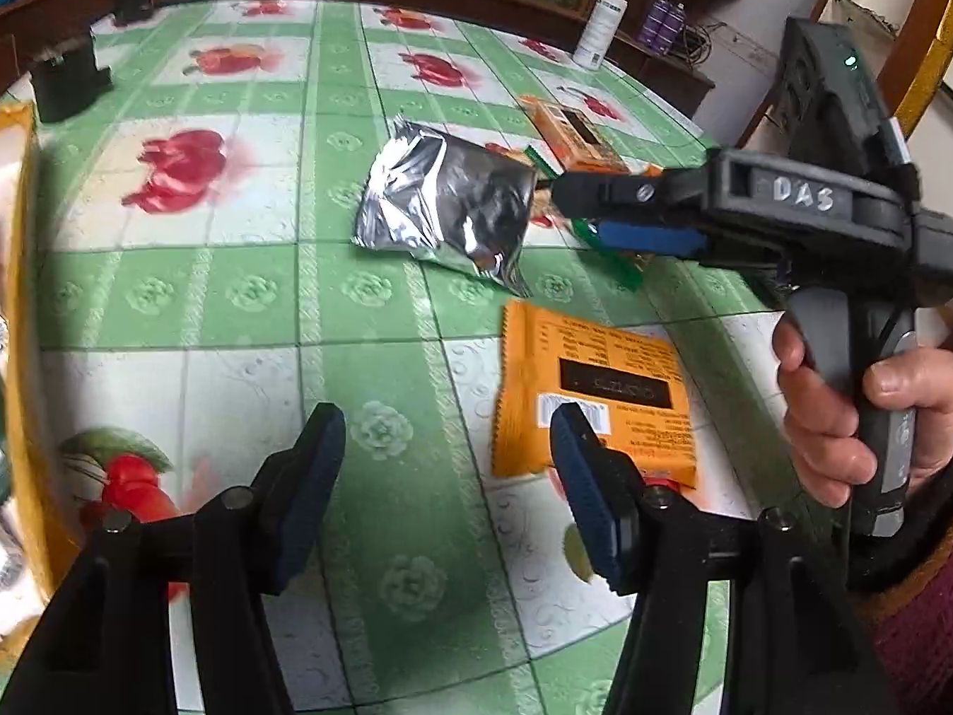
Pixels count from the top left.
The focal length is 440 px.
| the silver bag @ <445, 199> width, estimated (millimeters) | 81 |
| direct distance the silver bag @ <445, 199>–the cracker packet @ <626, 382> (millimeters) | 118 |
